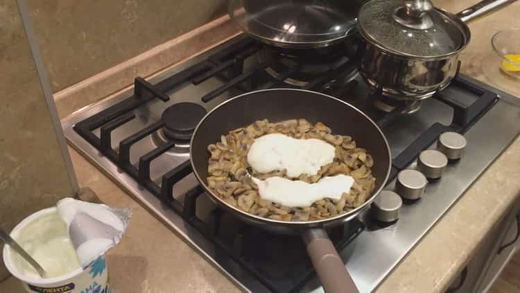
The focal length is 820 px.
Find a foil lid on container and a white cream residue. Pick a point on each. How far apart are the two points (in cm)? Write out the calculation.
Foil lid on container: at (93, 227), depth ≈ 86.8 cm
White cream residue: at (303, 189), depth ≈ 99.7 cm
Gap in the image plane ≈ 23.1 cm
Depth gap = 99.7 - 86.8 = 12.9 cm
Straight-line distance = √(gap in the image plane² + depth gap²) = √(23.1² + 12.9²) = 26.5 cm
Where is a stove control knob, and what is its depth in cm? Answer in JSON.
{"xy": [410, 184], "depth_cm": 105.0}
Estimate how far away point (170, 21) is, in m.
1.280
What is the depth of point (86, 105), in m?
1.202
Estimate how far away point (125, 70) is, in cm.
124.2
